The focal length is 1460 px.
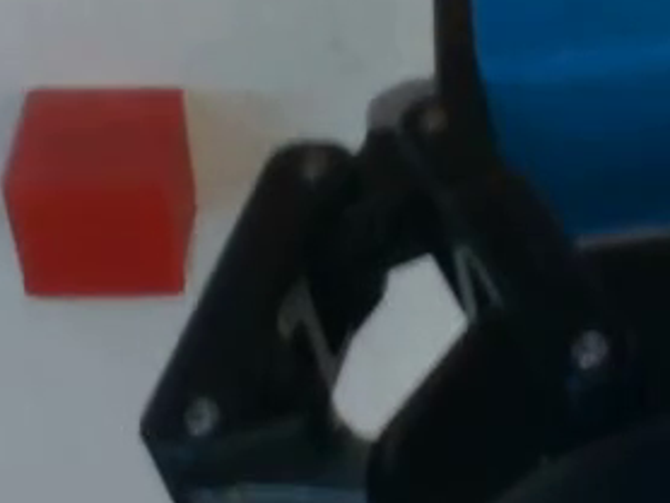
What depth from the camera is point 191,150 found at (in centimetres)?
49.6

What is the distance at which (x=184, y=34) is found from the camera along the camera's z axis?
18.34 inches

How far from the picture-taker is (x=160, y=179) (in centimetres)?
44.6

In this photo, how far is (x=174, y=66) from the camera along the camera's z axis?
47.4 cm

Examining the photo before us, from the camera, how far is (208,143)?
1.620 feet

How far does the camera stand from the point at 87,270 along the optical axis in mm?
464

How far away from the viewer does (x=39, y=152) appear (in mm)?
452

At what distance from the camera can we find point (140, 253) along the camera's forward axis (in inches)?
18.10
